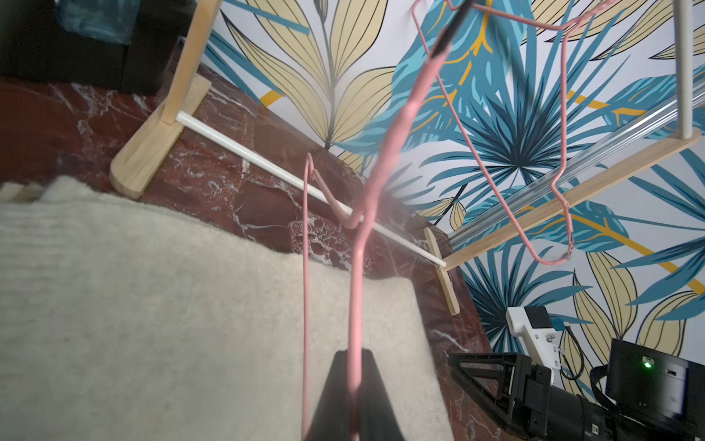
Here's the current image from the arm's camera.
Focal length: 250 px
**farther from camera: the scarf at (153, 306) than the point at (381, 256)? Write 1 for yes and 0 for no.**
0

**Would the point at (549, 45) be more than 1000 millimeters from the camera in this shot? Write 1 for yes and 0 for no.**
0

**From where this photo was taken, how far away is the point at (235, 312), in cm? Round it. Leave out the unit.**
21

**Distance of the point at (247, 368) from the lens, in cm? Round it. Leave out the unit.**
20

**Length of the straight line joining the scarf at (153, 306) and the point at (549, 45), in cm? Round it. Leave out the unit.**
68

